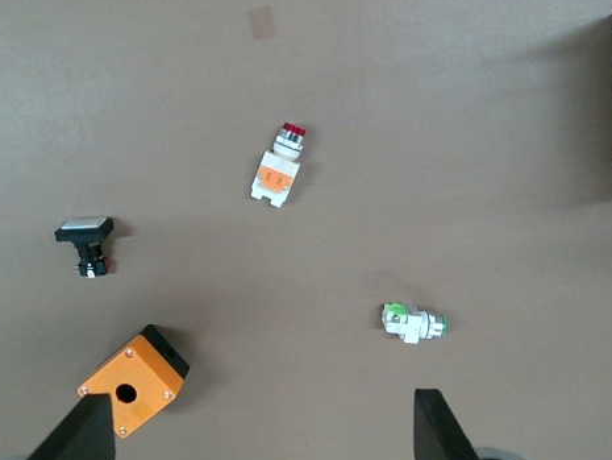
In gripper-forward terms, how far away is the orange box located at 133,381 from the tips?
About 0.335 meters.
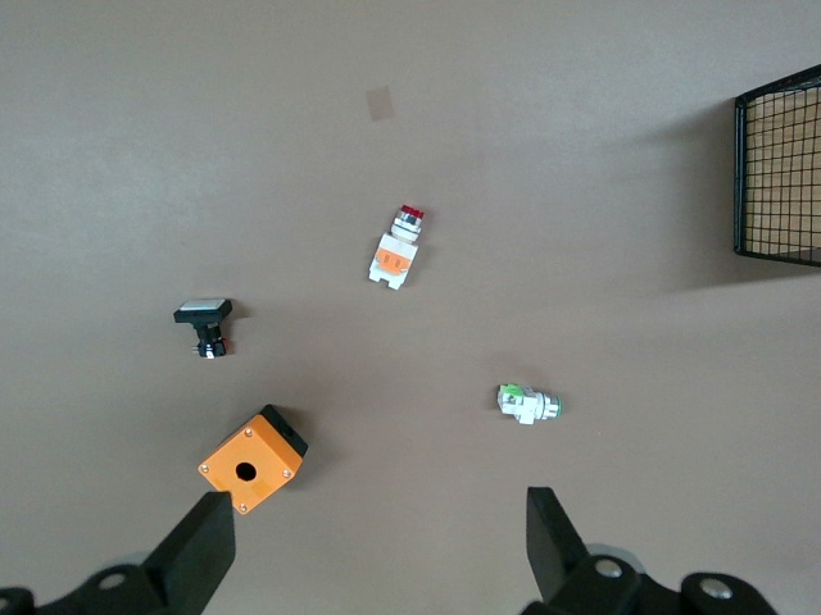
In gripper-forward terms, how far away is the red button located at 397,250 from the tips?
About 0.338 meters.
